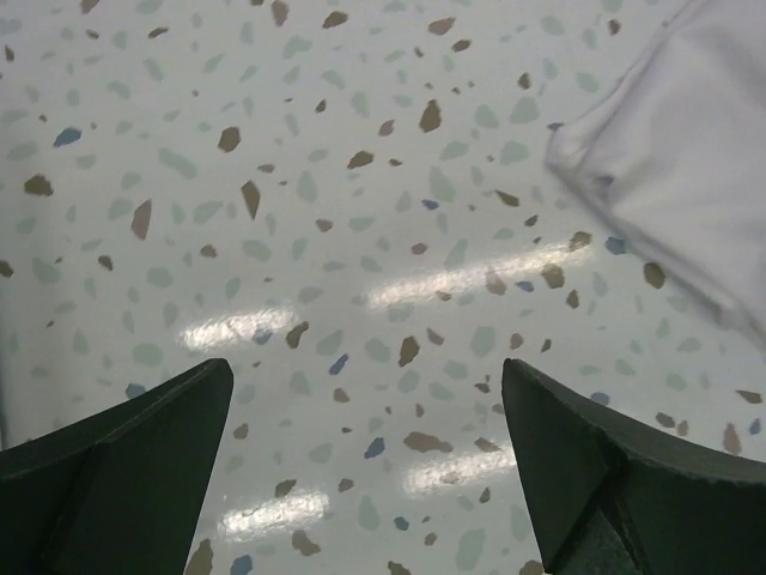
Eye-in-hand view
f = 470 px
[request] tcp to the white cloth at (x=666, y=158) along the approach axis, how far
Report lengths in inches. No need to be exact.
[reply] Looks like 8 in.
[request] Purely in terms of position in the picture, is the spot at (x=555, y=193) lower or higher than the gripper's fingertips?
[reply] The spot at (x=555, y=193) is higher in the picture.
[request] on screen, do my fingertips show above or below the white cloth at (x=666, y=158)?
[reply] In the image, the fingertips are below the white cloth at (x=666, y=158).
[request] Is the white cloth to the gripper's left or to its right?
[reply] It's right for the white cloth.
